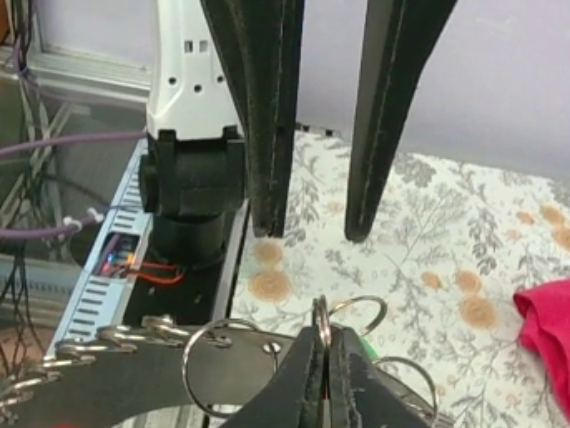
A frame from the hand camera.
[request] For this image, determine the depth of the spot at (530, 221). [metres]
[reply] 0.726 m
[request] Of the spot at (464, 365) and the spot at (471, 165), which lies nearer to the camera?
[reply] The spot at (464, 365)
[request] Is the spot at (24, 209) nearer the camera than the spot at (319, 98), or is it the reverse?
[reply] The spot at (24, 209)
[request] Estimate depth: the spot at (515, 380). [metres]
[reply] 0.556 m
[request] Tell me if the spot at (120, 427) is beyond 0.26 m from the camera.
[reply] Yes
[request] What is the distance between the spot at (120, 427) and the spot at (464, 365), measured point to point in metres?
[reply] 0.293 m
